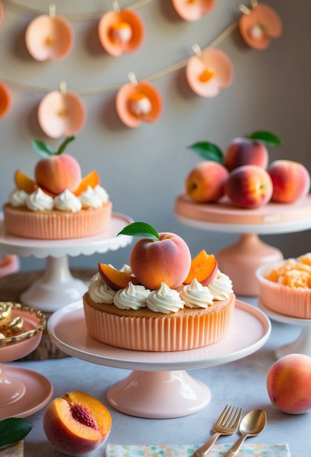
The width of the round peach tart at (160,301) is 0.6 feet.
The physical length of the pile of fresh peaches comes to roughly 0.6 feet.
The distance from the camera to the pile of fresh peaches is 4.5 feet.
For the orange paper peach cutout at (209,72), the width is 0.3 feet.
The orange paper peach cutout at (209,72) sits 5.2 feet from the camera.
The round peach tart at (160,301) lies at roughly 3.4 feet from the camera.
